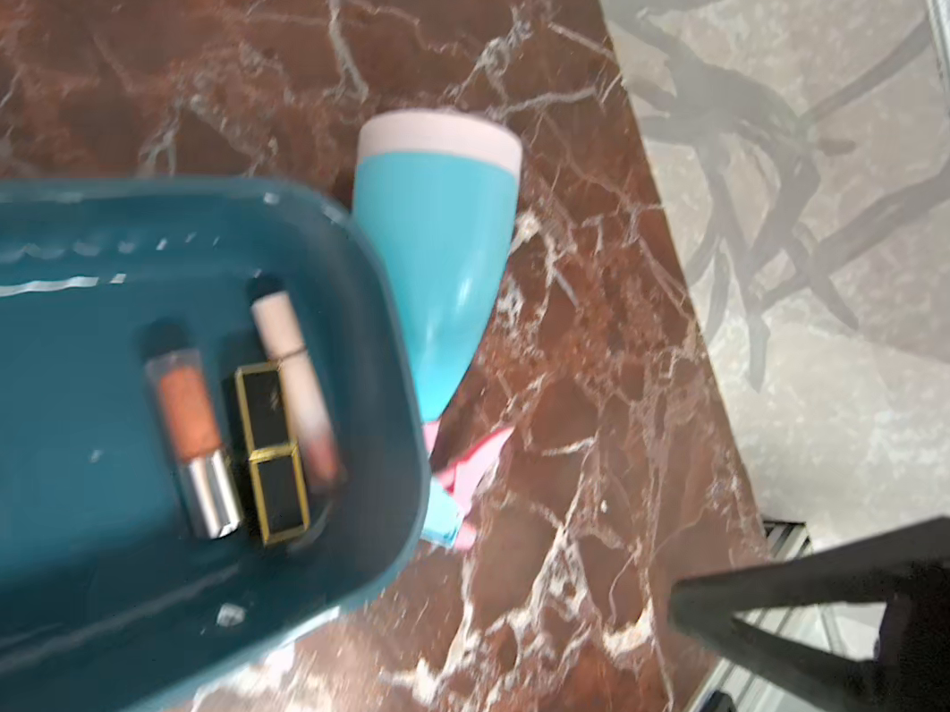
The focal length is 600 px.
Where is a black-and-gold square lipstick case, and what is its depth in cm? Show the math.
Location: (273, 453)
Endpoints: (254, 365), (287, 538)
Size in the image = sqrt((287 - 254)**2 + (538 - 365)**2) = 176 px
Physical size ~ 7.6 cm
Distance = focal length * physical size / size in the image = 600 * 7.6 / 176 = 25.9 cm
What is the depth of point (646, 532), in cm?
47.4
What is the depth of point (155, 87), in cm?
28.0
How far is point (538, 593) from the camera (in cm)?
40.0
